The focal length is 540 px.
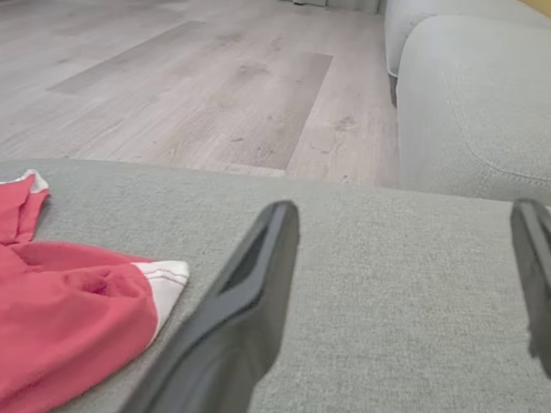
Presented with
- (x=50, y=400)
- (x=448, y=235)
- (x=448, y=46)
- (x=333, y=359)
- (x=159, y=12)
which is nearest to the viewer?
(x=50, y=400)

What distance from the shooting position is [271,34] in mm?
2585

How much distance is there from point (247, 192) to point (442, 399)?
0.740 feet

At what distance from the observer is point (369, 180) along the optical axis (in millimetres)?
1276

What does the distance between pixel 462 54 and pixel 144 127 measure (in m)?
0.840

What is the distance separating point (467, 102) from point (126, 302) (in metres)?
0.623

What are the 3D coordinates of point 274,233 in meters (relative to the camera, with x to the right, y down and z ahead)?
(0.000, 0.005, 0.095)

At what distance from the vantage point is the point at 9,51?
1.953 m

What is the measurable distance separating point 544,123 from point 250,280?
0.661m

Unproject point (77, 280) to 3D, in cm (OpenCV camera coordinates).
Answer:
(-8.3, 3.1, 25.9)

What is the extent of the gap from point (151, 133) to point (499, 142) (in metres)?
1.003

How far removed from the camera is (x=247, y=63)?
2084mm

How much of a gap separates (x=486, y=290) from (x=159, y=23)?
2.496 m

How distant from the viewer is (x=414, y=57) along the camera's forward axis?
4.052 feet

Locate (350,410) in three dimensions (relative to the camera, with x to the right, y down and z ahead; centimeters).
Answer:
(3.1, 8.4, 22.7)

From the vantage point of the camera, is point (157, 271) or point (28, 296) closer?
point (28, 296)

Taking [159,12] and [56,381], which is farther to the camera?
[159,12]

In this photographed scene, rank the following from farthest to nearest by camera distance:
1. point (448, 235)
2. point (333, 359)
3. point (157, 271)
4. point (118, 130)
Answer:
point (118, 130) > point (448, 235) > point (157, 271) > point (333, 359)

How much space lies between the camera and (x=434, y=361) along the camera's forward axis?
0.247 m

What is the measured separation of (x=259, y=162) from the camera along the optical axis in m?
1.322

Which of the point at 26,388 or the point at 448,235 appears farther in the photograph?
the point at 448,235

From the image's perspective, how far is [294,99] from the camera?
1.768 meters

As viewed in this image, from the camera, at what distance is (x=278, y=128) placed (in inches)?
60.12
